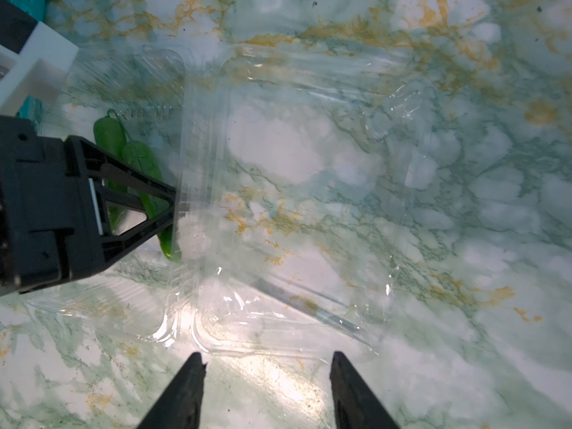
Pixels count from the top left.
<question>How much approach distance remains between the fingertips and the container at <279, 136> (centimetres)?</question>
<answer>12.9 centimetres</answer>
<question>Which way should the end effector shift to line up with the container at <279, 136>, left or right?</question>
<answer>Right</answer>
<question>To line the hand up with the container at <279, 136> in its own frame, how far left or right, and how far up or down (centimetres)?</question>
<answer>Right 1.4 centimetres / up 5.8 centimetres</answer>
